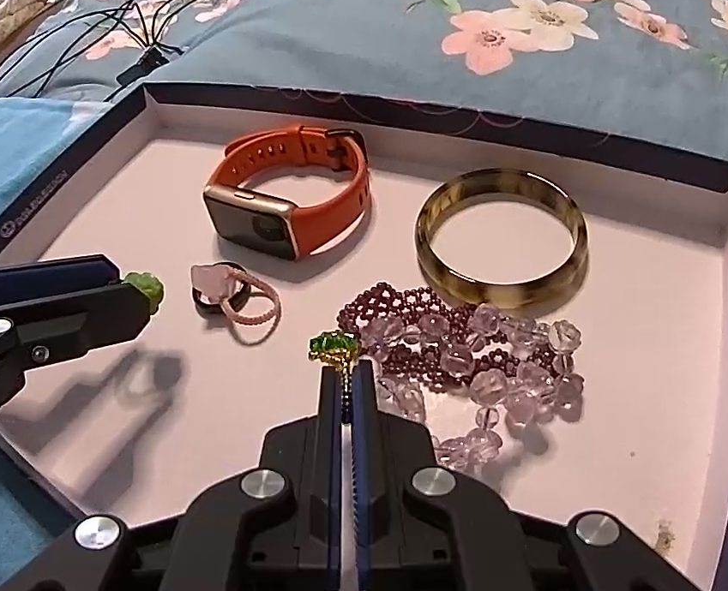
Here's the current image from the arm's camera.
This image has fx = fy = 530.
Q1. Estimate the distance from the camera to pixel (x=664, y=407).
1. 3 centimetres 2. 14 centimetres 3. 7 centimetres
A1. 2.

Q2. Range to pixel (x=143, y=155)?
1. 89 centimetres 2. 14 centimetres 3. 26 centimetres 4. 49 centimetres
A2. 3.

Q3. So how far away from us is pixel (x=556, y=295) in this picture?
1. 17 centimetres 2. 32 centimetres
A3. 1.

